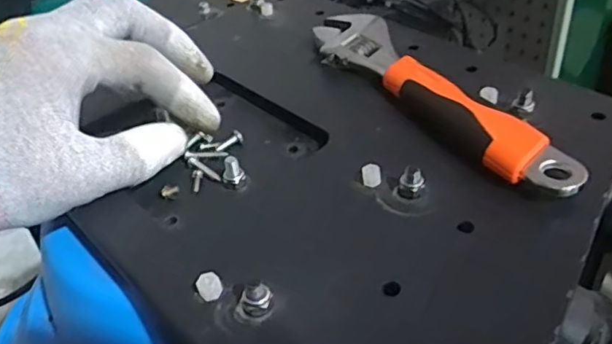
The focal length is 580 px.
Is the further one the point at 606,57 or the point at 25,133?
the point at 606,57

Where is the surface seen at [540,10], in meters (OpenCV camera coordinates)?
(0.471, -0.324, 1.151)

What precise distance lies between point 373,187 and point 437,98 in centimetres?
5.7

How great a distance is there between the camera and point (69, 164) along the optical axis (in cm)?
23.1

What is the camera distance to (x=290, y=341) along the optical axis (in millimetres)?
185

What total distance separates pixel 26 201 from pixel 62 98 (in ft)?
0.143

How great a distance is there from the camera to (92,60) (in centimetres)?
23.9

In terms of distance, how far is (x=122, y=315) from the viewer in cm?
24.1

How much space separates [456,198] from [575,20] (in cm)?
114.5

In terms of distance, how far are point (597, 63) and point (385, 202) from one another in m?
1.126

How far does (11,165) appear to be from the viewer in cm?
22.4

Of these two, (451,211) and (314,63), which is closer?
(451,211)

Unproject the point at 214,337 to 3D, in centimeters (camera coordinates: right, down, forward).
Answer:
(-3.0, 5.4, 18.8)

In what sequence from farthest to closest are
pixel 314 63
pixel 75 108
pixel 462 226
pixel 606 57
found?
1. pixel 606 57
2. pixel 314 63
3. pixel 75 108
4. pixel 462 226

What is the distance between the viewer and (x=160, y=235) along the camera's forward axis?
0.781ft

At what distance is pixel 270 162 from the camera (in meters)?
0.272

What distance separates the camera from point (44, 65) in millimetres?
228

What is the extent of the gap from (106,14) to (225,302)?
0.147 metres

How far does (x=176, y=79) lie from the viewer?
263mm

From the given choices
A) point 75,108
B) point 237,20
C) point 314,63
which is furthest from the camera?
point 237,20

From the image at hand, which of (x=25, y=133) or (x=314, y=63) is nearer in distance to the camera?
(x=25, y=133)

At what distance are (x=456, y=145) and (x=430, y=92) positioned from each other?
0.104ft

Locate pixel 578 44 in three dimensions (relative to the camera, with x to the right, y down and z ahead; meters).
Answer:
(0.571, -0.269, 1.205)
